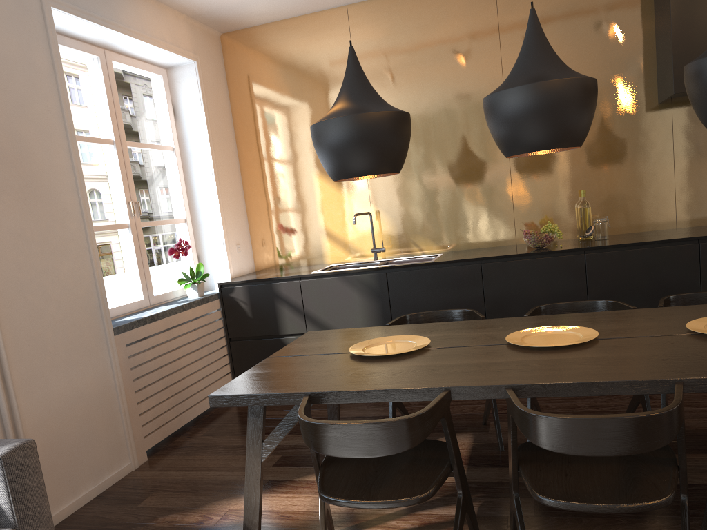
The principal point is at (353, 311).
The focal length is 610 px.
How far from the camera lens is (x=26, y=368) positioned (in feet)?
9.19

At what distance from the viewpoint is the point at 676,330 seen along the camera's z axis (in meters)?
2.35

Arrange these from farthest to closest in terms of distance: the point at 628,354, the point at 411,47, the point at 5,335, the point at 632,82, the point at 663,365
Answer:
1. the point at 411,47
2. the point at 632,82
3. the point at 5,335
4. the point at 628,354
5. the point at 663,365

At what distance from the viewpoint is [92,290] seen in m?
3.25

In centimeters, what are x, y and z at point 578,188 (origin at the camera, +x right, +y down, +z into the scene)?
(160, -87, 434)

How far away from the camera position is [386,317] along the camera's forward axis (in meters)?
4.17

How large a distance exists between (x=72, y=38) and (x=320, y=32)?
181 cm

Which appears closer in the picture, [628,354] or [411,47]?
[628,354]

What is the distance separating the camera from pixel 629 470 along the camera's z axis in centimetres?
187

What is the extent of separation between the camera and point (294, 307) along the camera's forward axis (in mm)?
4351

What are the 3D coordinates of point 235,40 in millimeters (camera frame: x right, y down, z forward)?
(-935, -2137, 4820)

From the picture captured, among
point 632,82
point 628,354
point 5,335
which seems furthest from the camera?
point 632,82

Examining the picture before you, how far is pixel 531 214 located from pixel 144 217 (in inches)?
1874

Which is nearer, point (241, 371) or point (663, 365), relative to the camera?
point (663, 365)

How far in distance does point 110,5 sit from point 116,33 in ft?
0.50

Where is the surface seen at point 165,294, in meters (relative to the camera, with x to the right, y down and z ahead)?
(-1.32, -0.12, 4.28)

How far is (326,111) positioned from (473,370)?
125 inches

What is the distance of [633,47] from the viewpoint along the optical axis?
408 centimetres

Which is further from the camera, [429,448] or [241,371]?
[241,371]

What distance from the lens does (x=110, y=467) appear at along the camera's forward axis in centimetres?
329

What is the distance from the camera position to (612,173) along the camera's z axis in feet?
14.0

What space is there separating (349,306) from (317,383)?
2.02 meters

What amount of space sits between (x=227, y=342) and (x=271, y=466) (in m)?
1.51
